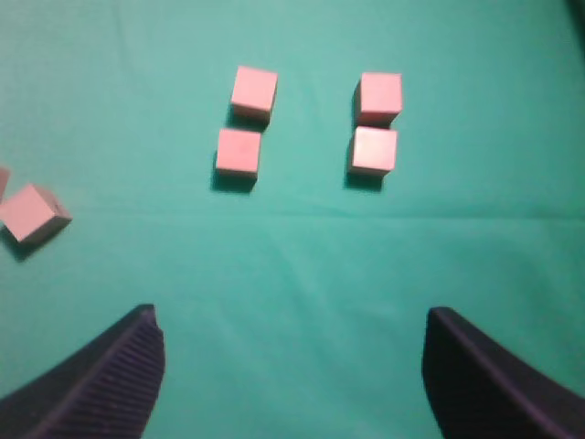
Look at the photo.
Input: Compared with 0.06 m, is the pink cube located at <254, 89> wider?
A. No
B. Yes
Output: A. No
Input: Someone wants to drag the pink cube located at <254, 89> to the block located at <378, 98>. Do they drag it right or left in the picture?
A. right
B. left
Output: A. right
